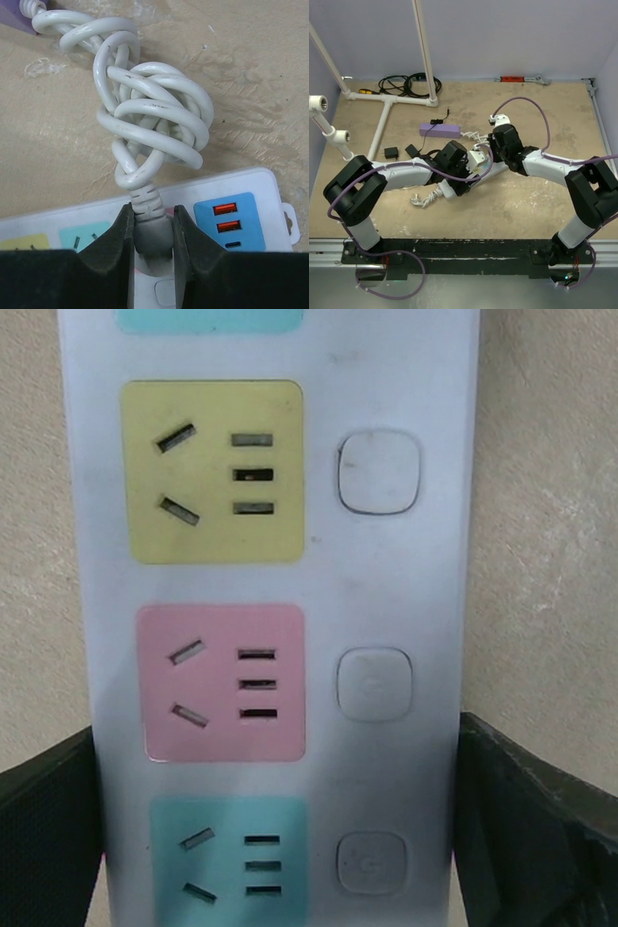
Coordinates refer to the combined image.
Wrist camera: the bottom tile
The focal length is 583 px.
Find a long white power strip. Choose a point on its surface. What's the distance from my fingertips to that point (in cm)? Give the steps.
Where the fingertips would meet: at (290, 723), depth: about 14.8 cm
Long white power strip: at (280, 597), depth: about 11.5 cm
Forward = object depth - fingertip depth = 11.5 - 14.8 = -3.3 cm
Right of the fingertips: about 0.0 cm
Down from the fingertips: about -3.0 cm
Total distance = sqrt(forward^2 + right^2 + down^2) = sqrt((-3.3)^2 + 0.0^2 + (-3.0)^2) = 4.5 cm
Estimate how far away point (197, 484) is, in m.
0.111
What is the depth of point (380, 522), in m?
0.112
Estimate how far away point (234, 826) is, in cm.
12.3
